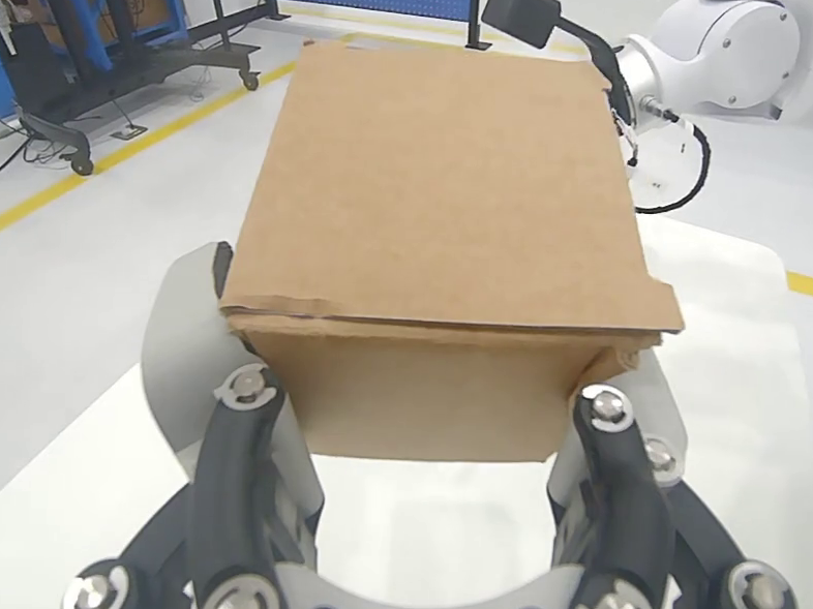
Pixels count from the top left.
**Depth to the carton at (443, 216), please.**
around 10.0cm

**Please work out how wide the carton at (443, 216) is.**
around 7.9cm

